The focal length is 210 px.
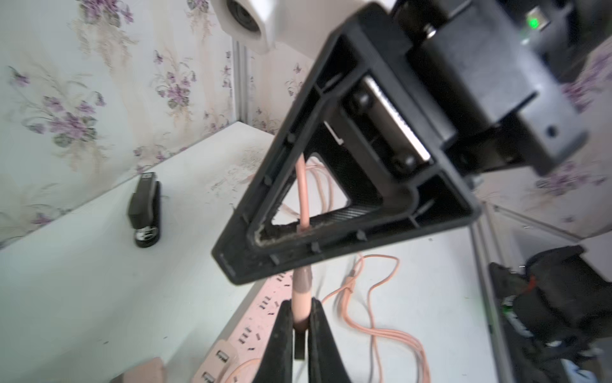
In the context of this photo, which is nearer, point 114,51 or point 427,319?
point 427,319

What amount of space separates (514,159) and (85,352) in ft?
1.340

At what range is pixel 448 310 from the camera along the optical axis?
0.354 meters

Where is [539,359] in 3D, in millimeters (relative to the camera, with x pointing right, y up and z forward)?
(340, -229, 308)

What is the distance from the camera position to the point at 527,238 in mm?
513

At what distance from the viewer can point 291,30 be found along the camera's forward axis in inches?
4.37

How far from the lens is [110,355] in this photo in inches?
9.82

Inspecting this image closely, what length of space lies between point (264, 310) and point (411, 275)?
0.271 metres

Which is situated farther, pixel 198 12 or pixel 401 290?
pixel 198 12

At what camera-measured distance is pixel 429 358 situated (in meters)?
0.300

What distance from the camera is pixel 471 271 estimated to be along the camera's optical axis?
0.419 meters

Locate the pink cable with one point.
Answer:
(302, 298)

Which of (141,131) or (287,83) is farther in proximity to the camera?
(287,83)

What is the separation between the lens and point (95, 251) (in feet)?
1.093

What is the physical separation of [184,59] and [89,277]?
464mm

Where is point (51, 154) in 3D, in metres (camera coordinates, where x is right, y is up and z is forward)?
(-0.422, 0.054, 0.360)

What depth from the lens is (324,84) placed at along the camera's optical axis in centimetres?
6.5

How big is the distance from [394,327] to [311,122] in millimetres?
357
